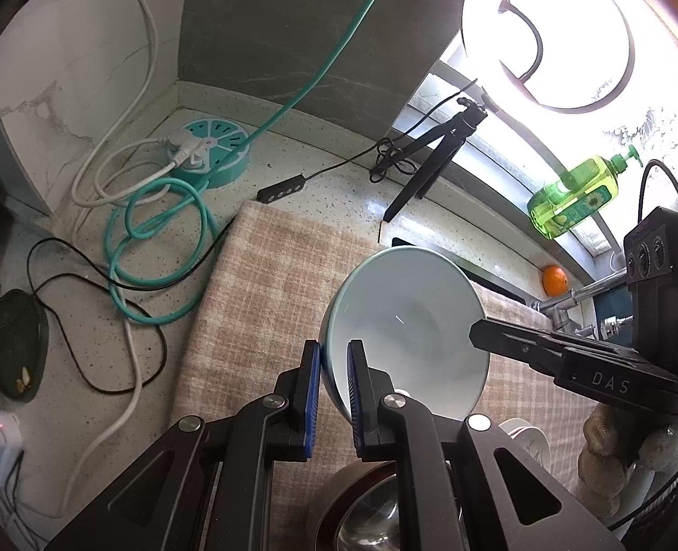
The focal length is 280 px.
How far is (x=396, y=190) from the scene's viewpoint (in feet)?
1.43

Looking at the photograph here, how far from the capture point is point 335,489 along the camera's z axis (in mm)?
156

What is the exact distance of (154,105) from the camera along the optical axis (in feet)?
0.91

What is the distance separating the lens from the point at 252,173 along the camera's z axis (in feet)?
1.13

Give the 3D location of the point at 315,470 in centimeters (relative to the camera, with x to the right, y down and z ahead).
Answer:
(-2.1, 17.9, 20.7)

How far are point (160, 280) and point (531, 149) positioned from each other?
677 mm

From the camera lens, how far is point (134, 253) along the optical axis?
0.803 ft

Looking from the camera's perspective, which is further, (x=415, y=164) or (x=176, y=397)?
(x=415, y=164)

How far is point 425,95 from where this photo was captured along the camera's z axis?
1.317ft

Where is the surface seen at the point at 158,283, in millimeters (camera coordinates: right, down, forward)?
(-185, 7, 239)

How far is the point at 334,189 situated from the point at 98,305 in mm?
341

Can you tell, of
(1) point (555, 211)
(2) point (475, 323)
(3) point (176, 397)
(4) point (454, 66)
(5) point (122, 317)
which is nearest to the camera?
(2) point (475, 323)

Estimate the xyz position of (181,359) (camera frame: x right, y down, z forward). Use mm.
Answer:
(-154, 81, 228)

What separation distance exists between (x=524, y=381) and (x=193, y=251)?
0.50 meters

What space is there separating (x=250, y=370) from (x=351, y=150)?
0.34m

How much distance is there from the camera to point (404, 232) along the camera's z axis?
400 millimetres

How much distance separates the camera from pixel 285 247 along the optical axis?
28.4cm

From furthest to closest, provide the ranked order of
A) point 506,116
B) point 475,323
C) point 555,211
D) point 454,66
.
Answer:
point 555,211
point 506,116
point 454,66
point 475,323

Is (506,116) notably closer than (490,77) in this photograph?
No

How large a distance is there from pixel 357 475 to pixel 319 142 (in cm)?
42.5

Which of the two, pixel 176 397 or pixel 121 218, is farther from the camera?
pixel 121 218

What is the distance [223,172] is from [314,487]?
357mm

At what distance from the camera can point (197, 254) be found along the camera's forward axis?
0.26m
